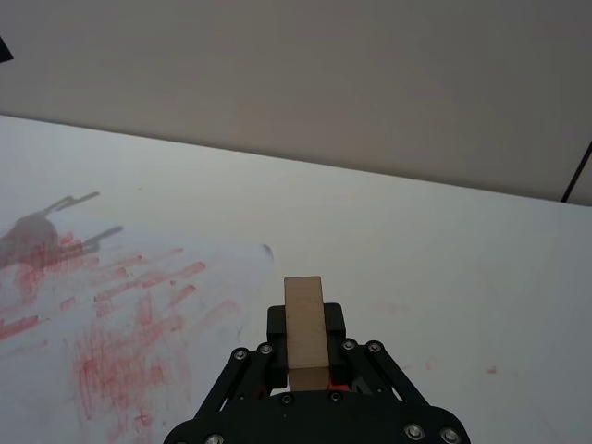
Operator: please estimate depth for the small tan-brown boxy wooden stamp at pixel [304, 332]
[A] 3.3 inches [B] 11.3 inches [C] 6.1 inches
Robot: [C] 6.1 inches
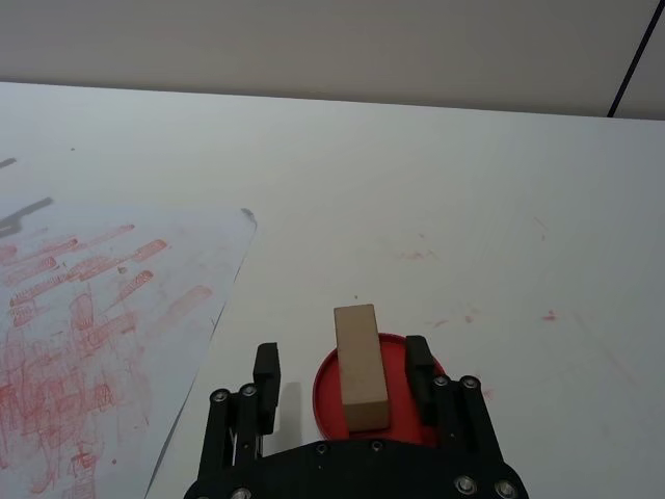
Operator: please estimate depth for the spot at pixel [354, 159]
[A] 6.3 inches [B] 12.8 inches
Robot: [B] 12.8 inches
